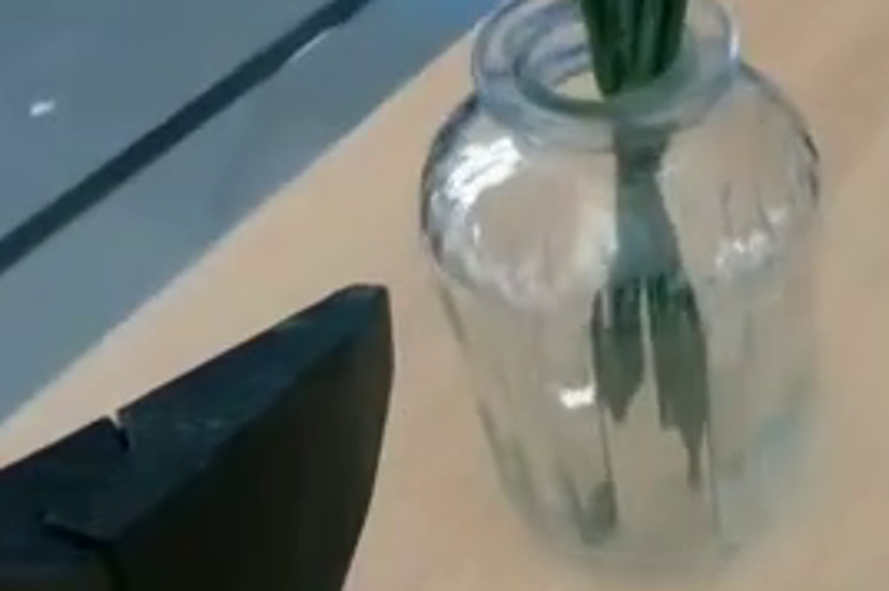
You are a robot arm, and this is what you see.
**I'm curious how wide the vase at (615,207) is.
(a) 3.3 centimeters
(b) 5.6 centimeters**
b

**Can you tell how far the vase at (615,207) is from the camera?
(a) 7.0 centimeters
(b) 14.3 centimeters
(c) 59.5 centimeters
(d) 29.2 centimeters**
b

